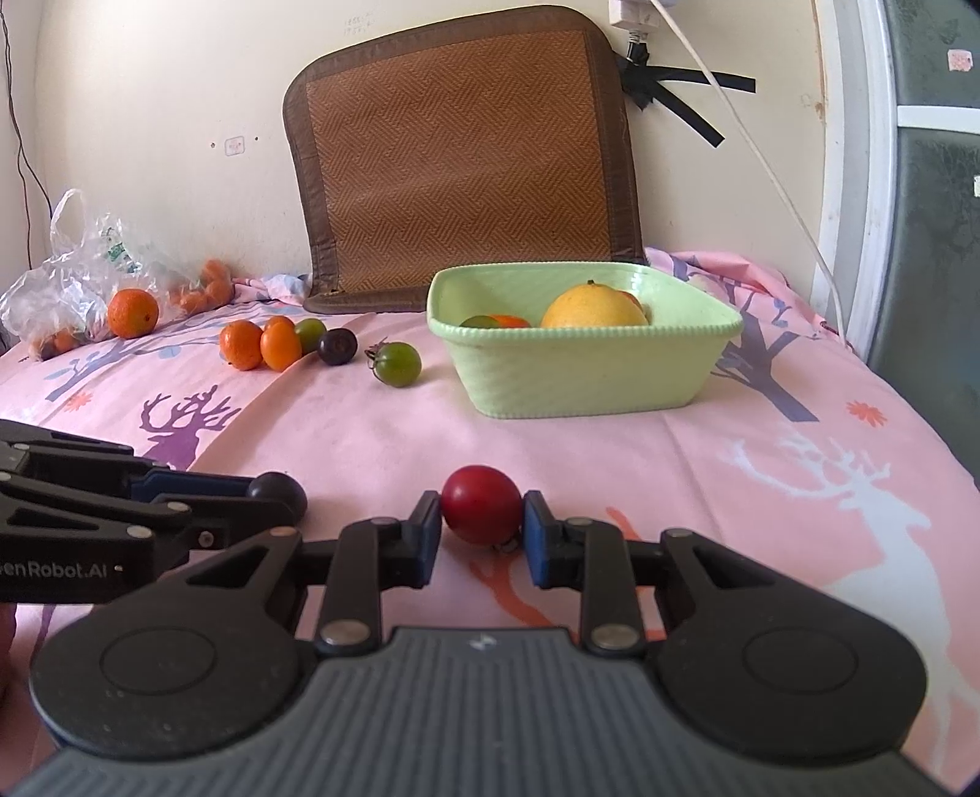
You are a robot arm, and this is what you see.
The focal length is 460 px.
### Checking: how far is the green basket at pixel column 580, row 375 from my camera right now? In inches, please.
It's roughly 8.7 inches from the lens.

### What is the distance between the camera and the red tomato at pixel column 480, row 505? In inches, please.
Depth: 5.4 inches.

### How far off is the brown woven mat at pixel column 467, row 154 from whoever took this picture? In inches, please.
It's roughly 17.9 inches from the lens.

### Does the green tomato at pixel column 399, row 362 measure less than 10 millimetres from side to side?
no

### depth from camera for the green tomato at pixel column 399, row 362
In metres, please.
The depth is 0.274 metres.

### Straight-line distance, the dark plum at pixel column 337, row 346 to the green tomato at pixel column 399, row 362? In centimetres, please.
I get 6.7 centimetres.

